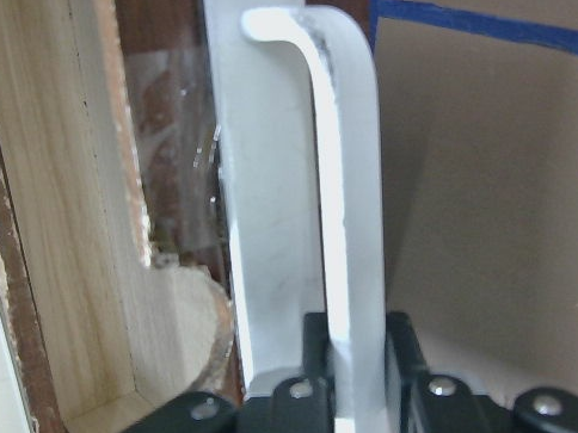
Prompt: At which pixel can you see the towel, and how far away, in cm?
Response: not in frame

